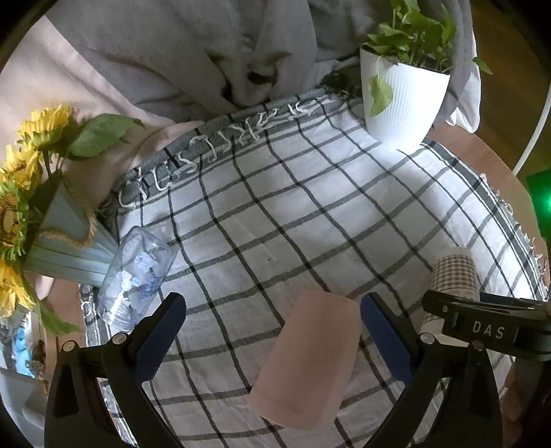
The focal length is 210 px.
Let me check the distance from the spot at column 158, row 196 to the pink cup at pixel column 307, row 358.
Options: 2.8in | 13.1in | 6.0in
13.1in
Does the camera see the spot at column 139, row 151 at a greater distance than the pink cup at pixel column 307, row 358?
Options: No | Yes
Yes
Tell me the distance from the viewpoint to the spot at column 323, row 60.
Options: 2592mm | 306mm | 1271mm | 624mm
306mm
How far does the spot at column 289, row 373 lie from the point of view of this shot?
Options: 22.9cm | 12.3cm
12.3cm
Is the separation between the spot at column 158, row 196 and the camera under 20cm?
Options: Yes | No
No
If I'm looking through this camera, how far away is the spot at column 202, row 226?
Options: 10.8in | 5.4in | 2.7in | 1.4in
10.8in
